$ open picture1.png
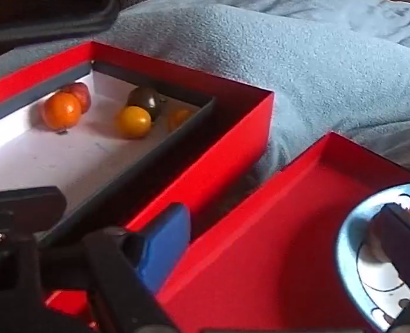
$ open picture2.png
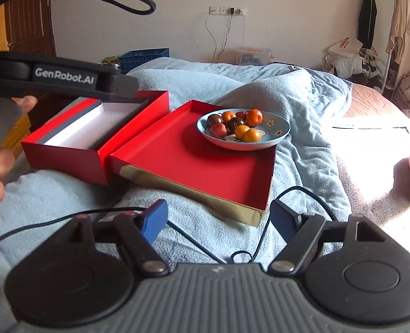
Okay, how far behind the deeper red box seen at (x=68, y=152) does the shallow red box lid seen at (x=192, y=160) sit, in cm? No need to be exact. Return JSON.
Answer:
{"result_cm": 9}
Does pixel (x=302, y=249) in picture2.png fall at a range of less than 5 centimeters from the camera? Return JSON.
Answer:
{"result": false}
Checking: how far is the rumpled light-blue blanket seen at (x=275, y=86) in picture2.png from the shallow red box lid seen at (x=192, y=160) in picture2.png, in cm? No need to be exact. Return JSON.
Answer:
{"result_cm": 29}
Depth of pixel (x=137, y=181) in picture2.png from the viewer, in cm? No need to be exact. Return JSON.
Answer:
{"result_cm": 30}
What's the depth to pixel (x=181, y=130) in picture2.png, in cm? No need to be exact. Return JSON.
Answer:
{"result_cm": 48}
